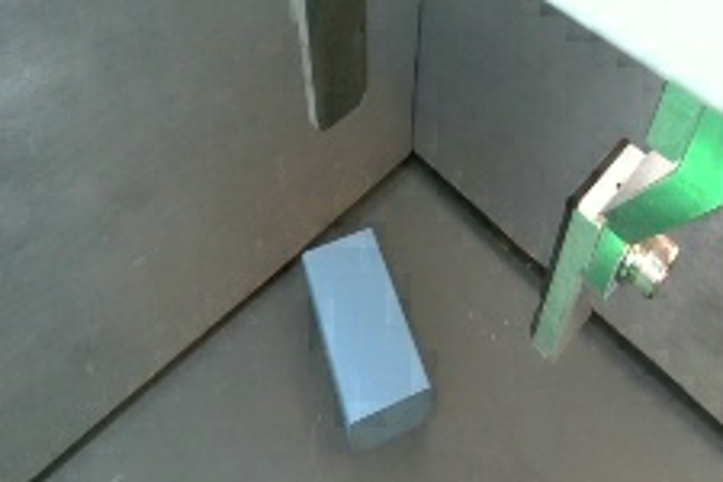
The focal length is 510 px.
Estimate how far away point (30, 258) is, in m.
0.28
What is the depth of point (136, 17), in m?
0.30
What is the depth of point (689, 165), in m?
0.09
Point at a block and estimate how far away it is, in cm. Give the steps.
Position in the image: (380, 380)
Edges: (330, 352), (405, 324)
Apparent span = √((405 − 330)² + (352 − 324)²) = 80 px
Physical span ≈ 4.6 cm
Depth = focal length × physical span ÷ apparent span = 510 × 4.6 ÷ 80 = 29.3 cm
